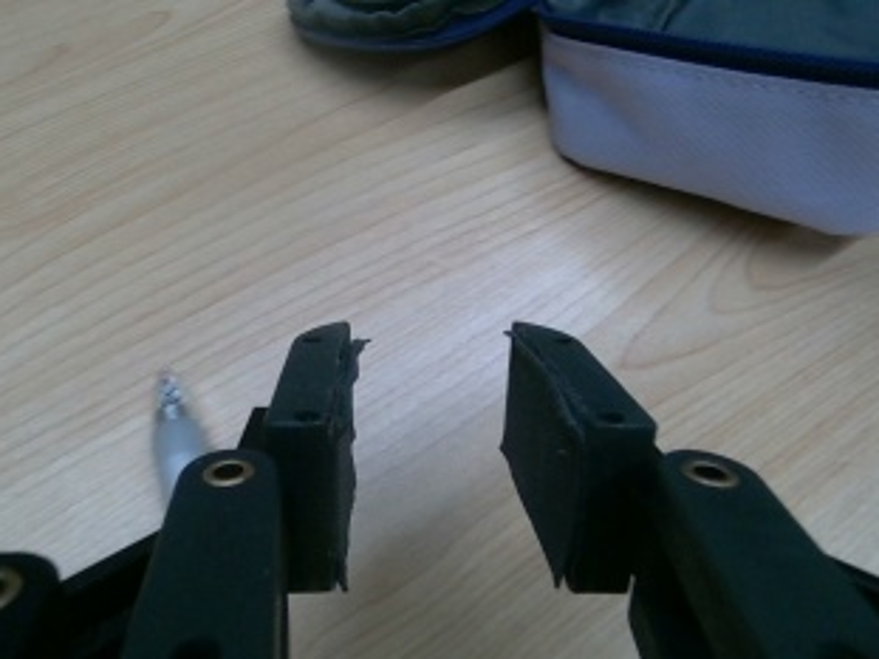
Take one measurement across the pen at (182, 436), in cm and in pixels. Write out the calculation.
True size ≈ 1.1 cm
Edge pixels: (154, 436), (202, 436)
Size in pixels = 202 − 154 = 48 px
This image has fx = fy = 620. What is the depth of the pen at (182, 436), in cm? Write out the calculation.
Depth = focal length × true size ÷ size in pixels = 620 × 1.1 ÷ 48 = 14.2 cm
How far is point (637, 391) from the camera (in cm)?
14.8
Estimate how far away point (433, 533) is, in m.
0.132
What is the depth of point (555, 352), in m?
0.090
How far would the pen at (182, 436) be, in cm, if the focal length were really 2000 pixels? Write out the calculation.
Depth = focal length × true size ÷ size in pixels = 2000 × 1.1 ÷ 48 = 45.8 cm
